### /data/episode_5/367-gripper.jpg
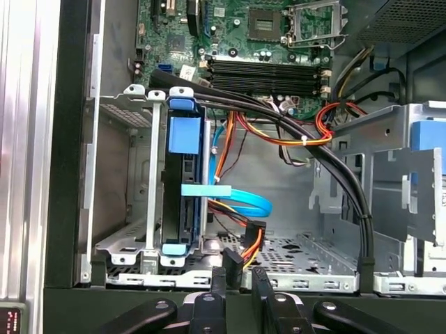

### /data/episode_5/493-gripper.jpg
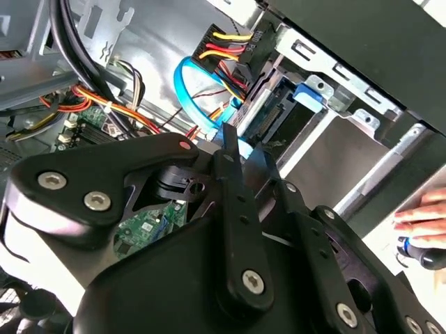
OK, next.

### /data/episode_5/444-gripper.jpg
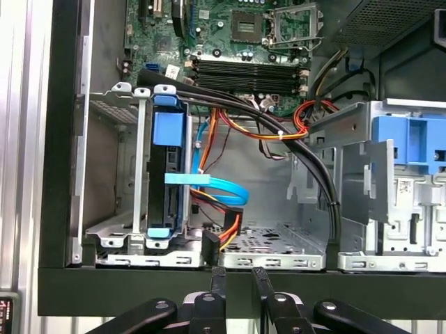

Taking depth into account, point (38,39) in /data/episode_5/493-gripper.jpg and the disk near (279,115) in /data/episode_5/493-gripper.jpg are 174 mm apart.
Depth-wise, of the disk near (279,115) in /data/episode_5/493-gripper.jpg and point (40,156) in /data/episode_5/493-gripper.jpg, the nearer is point (40,156) in /data/episode_5/493-gripper.jpg.
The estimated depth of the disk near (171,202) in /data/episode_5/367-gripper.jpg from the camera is 201 mm.
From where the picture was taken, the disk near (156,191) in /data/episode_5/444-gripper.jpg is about 220 mm away.
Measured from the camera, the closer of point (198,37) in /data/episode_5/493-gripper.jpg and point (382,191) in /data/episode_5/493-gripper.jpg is point (382,191) in /data/episode_5/493-gripper.jpg.
